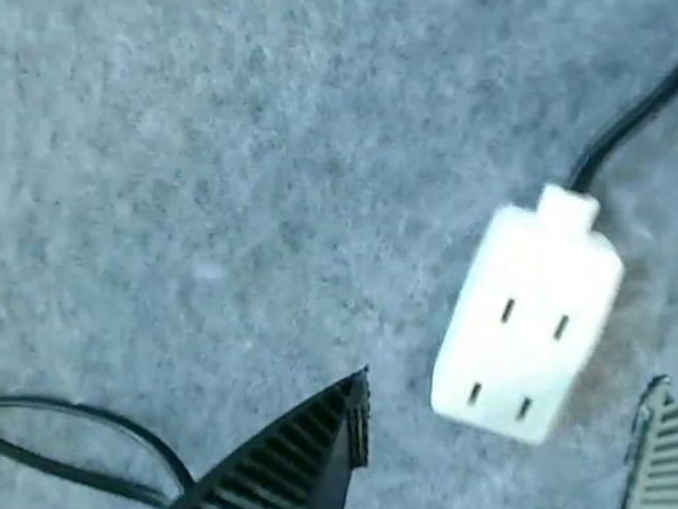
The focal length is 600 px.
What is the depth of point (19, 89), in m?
0.153
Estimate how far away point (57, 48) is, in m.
0.146
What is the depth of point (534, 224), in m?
0.122
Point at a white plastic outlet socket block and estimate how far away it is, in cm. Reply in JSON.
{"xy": [528, 321], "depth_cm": 12.7}
